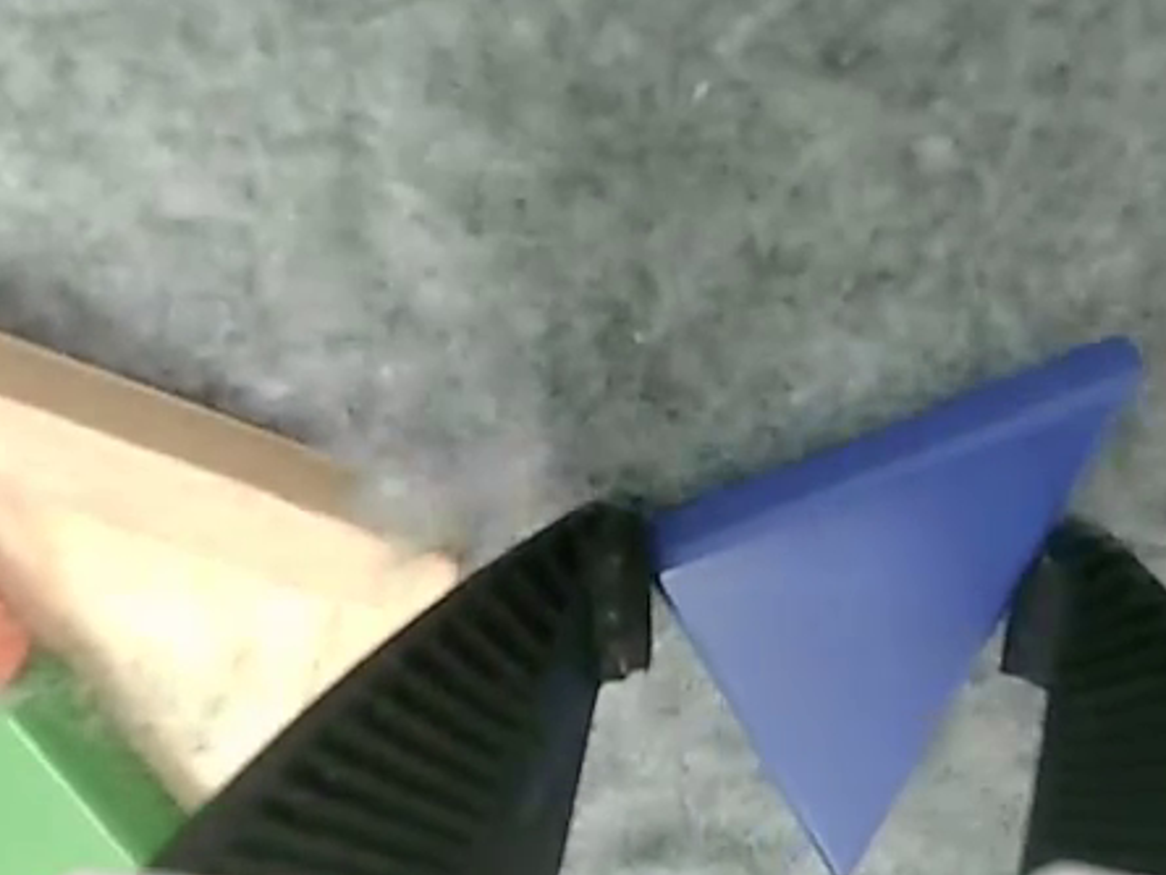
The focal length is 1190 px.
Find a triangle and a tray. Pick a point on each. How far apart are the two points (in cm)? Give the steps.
Triangle: pixel (894, 554), depth ≈ 11.9 cm
Tray: pixel (95, 399), depth ≈ 11.4 cm
Difference in the image plane ≈ 7.9 cm
Depth difference = 11.9 - 11.4 = 0.5 cm
Straight-line distance = √(difference in the image plane² + depth difference²) = √(7.9² + 0.5²) = 7.9 cm
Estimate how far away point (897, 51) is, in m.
0.104
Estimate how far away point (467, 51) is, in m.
0.106
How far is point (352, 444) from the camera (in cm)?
12.3
